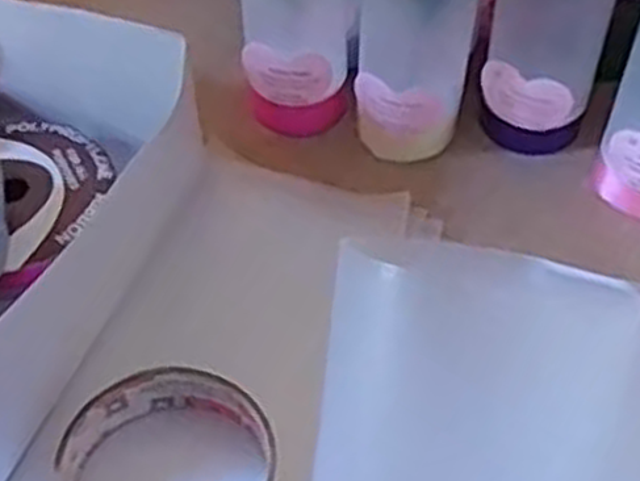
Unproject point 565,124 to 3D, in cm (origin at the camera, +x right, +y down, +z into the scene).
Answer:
(11.8, -5.6, 48.3)

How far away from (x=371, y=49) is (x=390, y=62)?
0.037ft

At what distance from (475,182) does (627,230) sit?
0.075 metres

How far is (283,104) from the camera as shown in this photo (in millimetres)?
498

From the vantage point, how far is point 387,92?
0.466m

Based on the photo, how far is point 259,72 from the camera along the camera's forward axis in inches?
19.10

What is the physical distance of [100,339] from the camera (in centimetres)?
42.0

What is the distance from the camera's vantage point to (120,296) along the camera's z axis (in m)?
0.434

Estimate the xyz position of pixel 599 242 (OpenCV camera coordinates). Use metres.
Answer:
(0.129, 0.001, 0.465)

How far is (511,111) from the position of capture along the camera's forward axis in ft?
1.583

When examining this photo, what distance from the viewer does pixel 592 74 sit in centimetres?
47.8

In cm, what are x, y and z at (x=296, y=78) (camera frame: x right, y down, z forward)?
(-1.2, -7.8, 48.1)

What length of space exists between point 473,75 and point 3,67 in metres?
0.236

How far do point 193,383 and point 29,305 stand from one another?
3.13 inches

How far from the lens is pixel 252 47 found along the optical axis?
480mm

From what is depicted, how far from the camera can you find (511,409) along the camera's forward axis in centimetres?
21.4

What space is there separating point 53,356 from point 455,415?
0.215 meters

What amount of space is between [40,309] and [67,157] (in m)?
0.138
